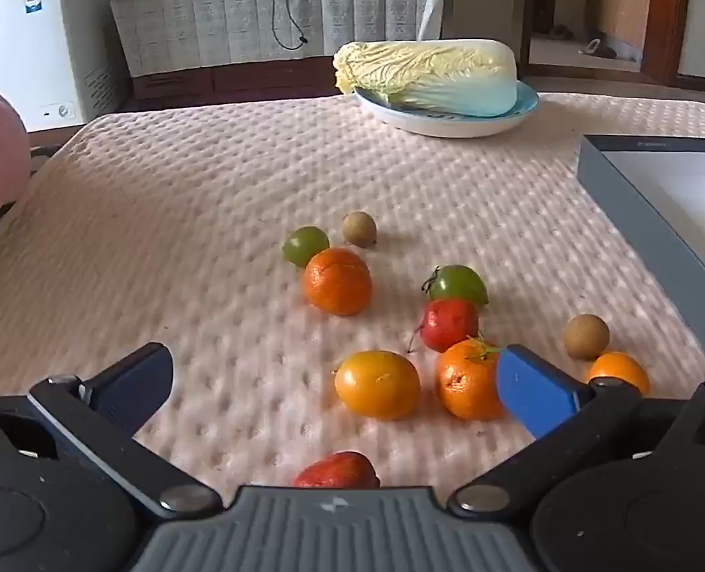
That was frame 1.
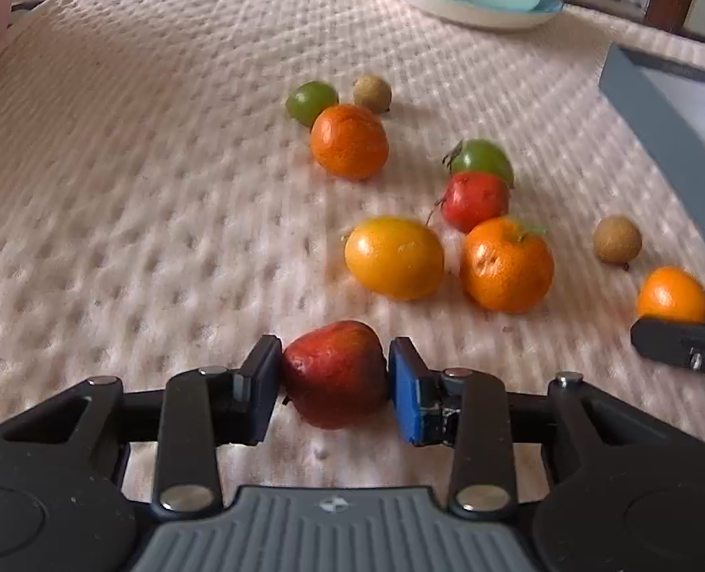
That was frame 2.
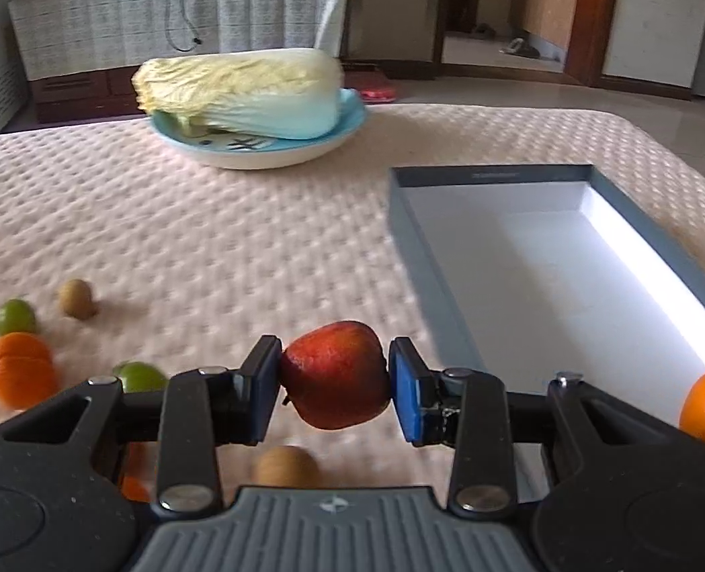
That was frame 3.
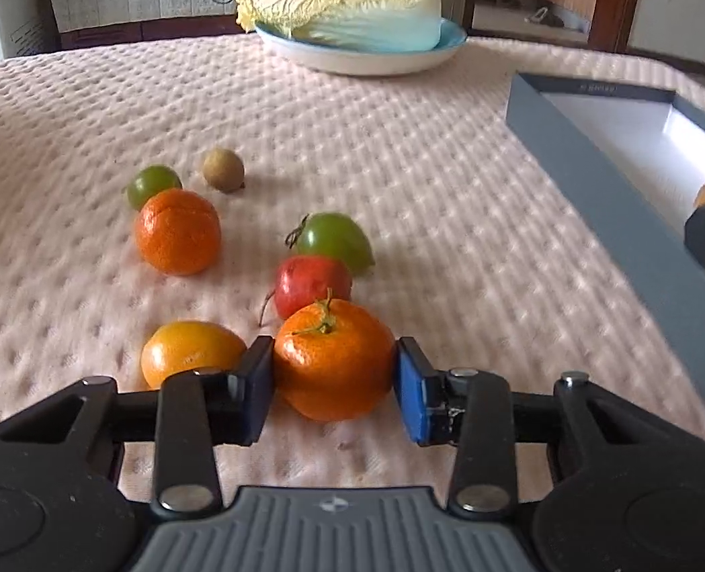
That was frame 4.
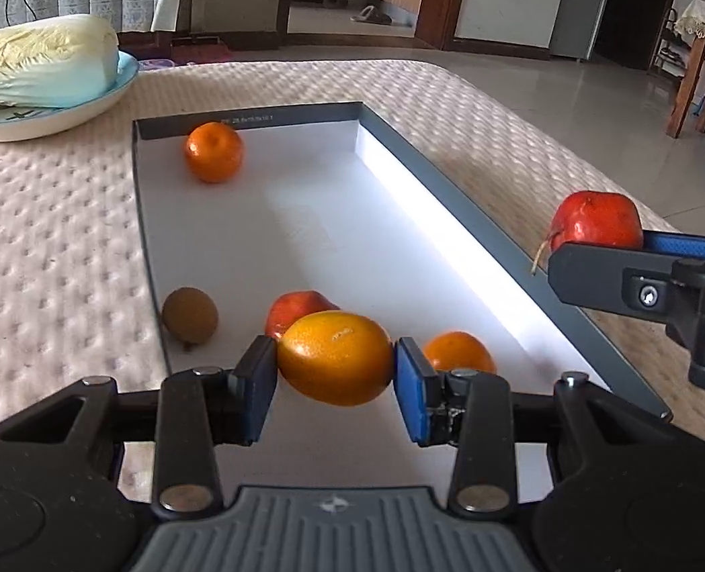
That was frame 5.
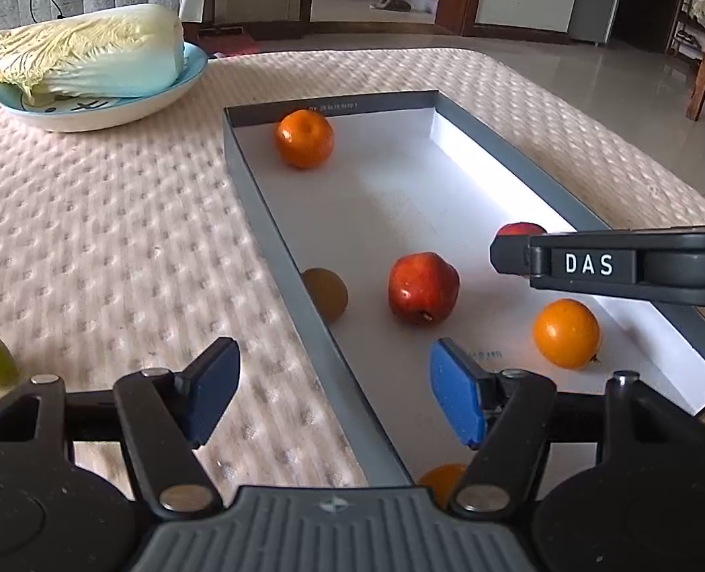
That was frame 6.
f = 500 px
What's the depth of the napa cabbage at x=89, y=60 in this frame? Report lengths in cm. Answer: roughly 34.4 centimeters
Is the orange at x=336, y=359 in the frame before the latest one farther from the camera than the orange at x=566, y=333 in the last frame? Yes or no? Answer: no
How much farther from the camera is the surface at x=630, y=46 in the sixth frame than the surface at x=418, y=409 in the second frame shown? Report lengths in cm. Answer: 316.8 centimeters
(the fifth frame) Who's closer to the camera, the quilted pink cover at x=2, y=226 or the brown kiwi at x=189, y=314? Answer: the brown kiwi
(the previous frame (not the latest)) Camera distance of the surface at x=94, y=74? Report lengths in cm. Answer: roughly 35.4 centimeters
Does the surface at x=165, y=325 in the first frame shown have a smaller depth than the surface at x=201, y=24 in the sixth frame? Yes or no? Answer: yes
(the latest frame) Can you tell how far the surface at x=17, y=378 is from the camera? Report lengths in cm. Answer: roughly 19.0 centimeters
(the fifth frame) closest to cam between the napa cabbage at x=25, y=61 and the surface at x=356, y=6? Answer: the napa cabbage at x=25, y=61
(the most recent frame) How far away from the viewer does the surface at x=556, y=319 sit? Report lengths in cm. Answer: roughly 21.8 centimeters
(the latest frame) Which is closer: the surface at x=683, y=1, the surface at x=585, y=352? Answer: the surface at x=585, y=352
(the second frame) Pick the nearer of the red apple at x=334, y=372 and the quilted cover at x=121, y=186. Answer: the red apple
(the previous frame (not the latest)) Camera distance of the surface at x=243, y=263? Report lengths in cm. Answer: roughly 26.6 centimeters
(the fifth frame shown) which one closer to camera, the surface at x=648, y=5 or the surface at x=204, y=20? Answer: the surface at x=204, y=20
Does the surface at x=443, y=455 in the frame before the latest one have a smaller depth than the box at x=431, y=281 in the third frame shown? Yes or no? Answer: yes
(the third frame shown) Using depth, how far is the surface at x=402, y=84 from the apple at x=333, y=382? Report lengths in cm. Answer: roughly 218.6 centimeters
